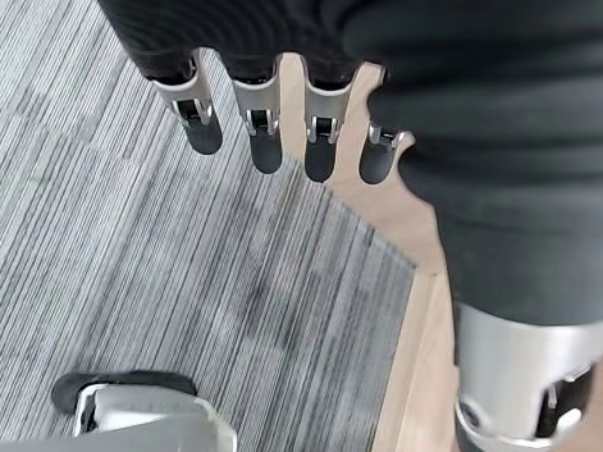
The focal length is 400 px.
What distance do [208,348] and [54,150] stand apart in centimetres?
34.7

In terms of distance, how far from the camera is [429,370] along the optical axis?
2.152 feet

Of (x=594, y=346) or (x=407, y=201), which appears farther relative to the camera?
(x=407, y=201)

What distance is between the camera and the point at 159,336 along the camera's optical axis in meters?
0.558

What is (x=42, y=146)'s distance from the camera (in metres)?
0.547

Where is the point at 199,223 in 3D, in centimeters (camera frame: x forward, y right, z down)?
(60.6, -15.6, -0.3)

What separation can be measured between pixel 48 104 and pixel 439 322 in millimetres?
679

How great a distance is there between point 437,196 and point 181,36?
6.2 centimetres

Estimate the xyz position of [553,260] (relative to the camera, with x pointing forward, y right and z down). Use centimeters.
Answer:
(5.5, 3.4, 0.5)

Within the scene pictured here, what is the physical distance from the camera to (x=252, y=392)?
0.594 meters

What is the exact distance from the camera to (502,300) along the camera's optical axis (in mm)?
61

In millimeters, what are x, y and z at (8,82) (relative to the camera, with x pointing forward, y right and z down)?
(545, -387, -188)

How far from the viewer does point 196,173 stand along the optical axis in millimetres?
618

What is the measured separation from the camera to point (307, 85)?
0.147 m

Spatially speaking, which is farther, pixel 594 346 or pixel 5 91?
pixel 5 91

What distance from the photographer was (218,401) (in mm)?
573

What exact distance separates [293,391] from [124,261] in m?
0.328

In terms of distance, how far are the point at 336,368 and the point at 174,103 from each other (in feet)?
1.926

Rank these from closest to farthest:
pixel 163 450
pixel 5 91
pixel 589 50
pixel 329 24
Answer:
pixel 589 50, pixel 329 24, pixel 163 450, pixel 5 91

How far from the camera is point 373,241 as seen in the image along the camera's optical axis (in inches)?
28.27

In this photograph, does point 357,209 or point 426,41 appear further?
point 357,209

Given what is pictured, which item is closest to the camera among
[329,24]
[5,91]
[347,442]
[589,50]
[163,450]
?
[589,50]

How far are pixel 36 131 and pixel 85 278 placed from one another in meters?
0.206
